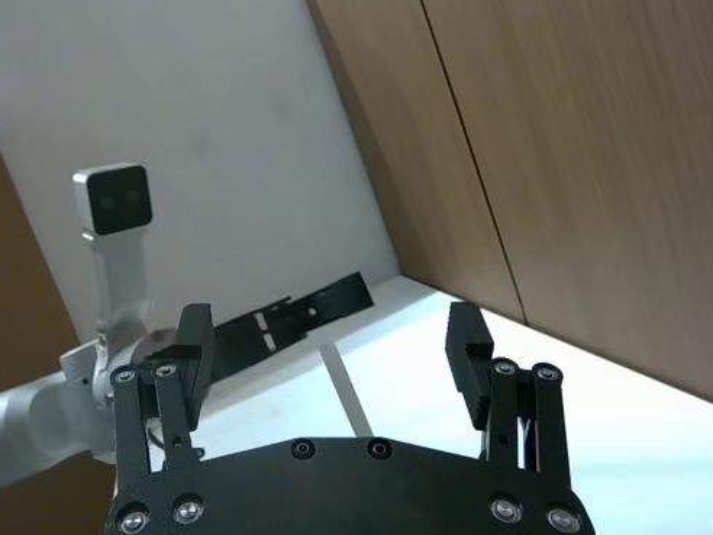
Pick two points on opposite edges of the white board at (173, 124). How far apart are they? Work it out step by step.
Physical size ~ 53.1 cm
Edge pixels: (14, 180), (330, 69)
Size in pixels = sqrt((330 - 14)**2 + (180 - 69)**2) = 335 px
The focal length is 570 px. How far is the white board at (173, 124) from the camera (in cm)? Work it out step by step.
Depth = focal length * physical size / size in pixels = 570 * 53.1 / 335 = 90.3 cm
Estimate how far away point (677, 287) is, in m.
0.43
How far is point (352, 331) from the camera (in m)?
0.85
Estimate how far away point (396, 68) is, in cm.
75.1
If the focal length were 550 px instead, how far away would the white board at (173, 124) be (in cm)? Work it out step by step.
Depth = focal length * physical size / size in pixels = 550 * 53.1 / 335 = 87.2 cm
